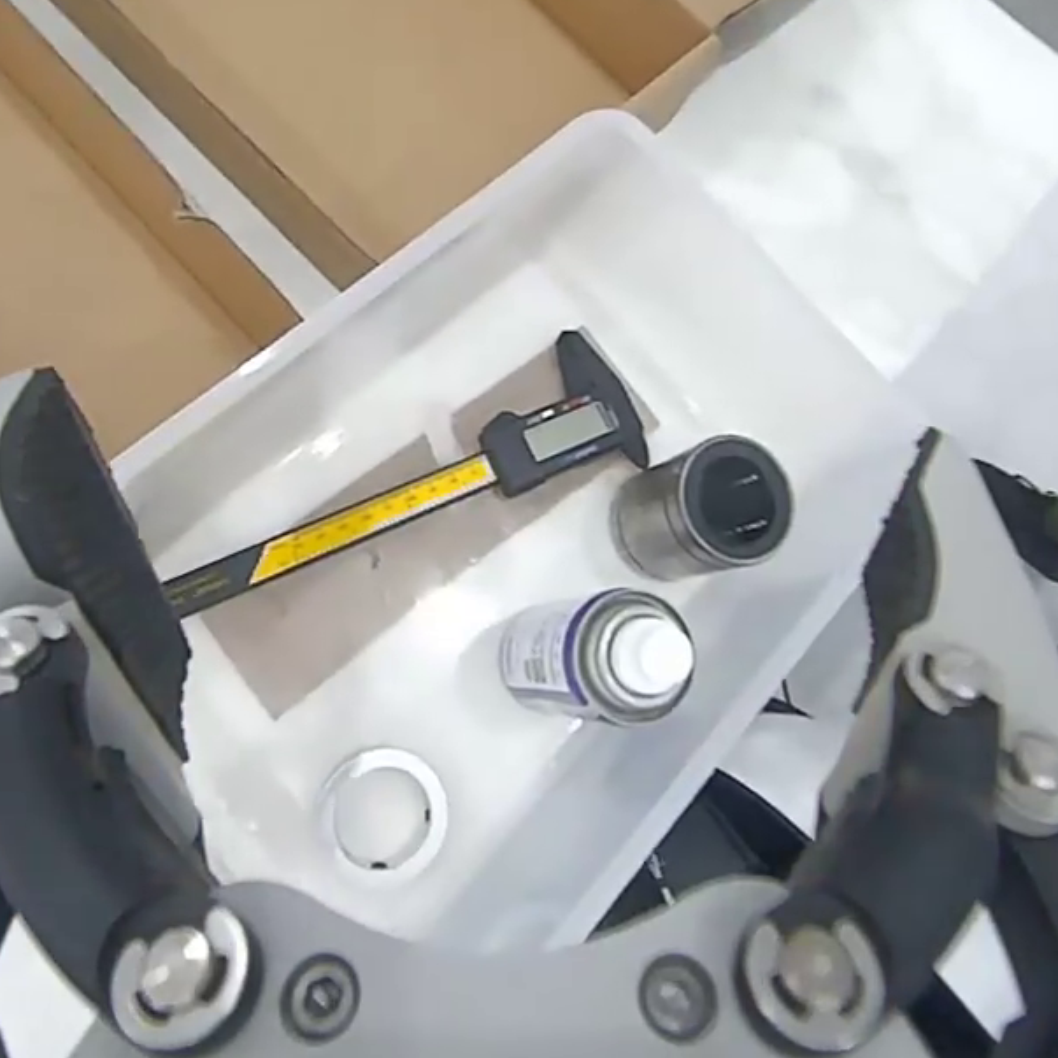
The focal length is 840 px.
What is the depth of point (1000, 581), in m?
0.098
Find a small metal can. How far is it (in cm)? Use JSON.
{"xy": [614, 658], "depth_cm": 26.0}
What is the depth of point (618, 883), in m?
0.252
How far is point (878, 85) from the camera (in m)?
0.523
